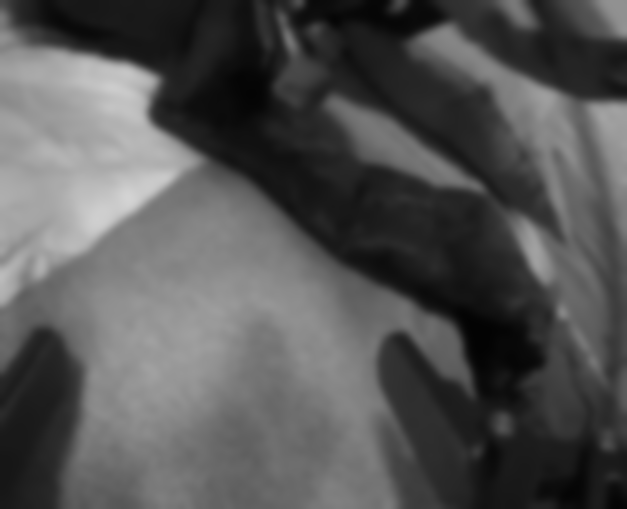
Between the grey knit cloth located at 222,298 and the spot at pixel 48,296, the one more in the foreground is the spot at pixel 48,296.
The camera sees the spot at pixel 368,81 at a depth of 0.40m.
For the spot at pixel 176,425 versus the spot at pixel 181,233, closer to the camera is the spot at pixel 176,425.
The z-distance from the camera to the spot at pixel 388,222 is 0.23m.
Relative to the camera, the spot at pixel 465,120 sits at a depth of 0.39m.
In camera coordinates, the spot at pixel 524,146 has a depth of 0.40m.
